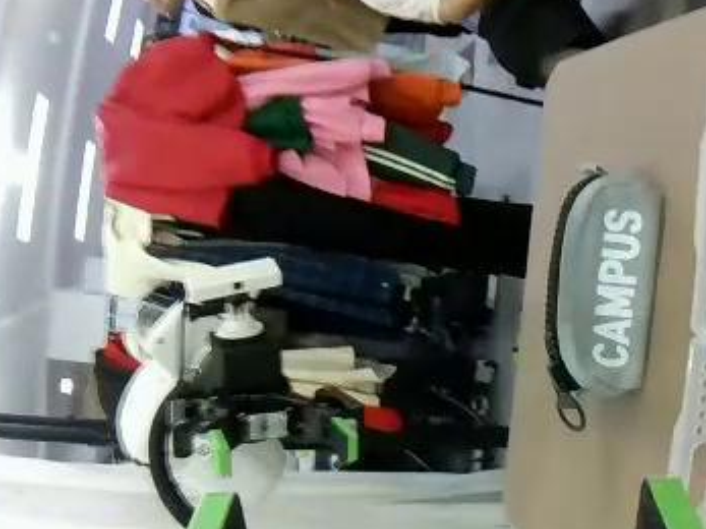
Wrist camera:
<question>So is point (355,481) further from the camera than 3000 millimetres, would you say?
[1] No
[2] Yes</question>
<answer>1</answer>
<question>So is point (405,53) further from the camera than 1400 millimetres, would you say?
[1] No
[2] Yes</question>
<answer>2</answer>
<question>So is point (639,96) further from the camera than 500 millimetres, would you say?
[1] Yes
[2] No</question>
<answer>1</answer>
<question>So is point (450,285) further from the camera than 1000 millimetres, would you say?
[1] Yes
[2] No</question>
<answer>1</answer>
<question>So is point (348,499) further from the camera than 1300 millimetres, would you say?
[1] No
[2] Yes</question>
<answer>2</answer>
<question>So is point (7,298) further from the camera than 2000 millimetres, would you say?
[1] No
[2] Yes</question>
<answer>2</answer>
